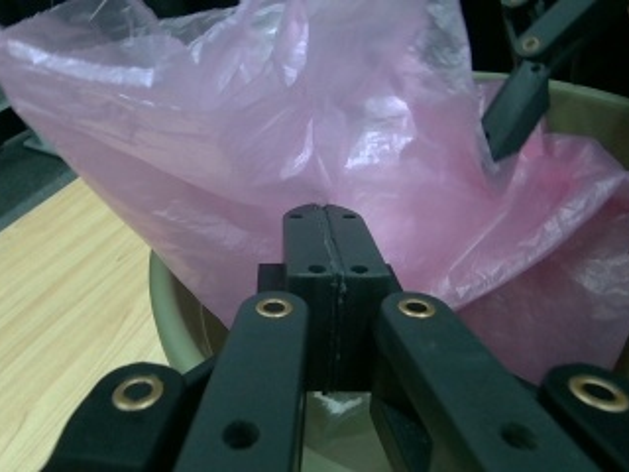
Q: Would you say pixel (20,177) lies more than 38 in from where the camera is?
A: yes
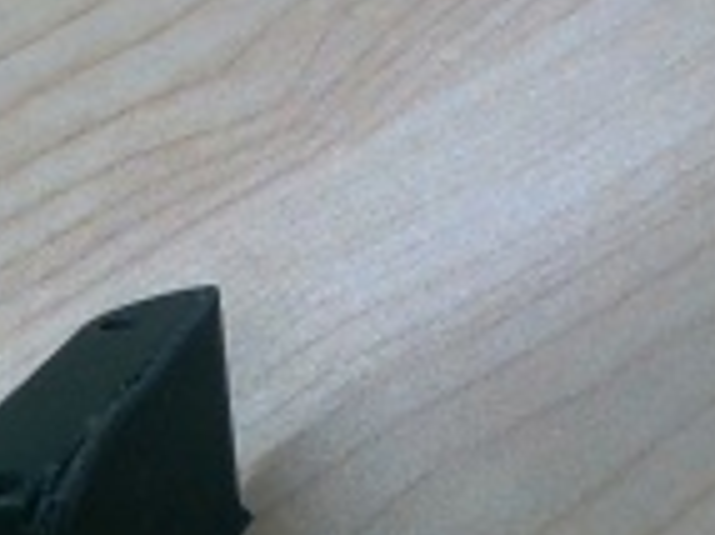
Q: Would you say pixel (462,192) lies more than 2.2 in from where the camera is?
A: yes
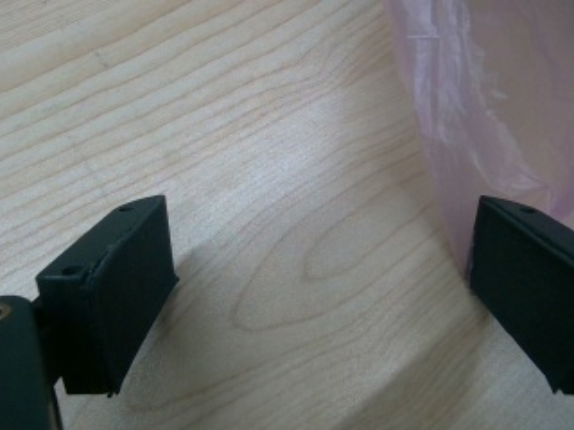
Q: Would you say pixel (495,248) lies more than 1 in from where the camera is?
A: yes
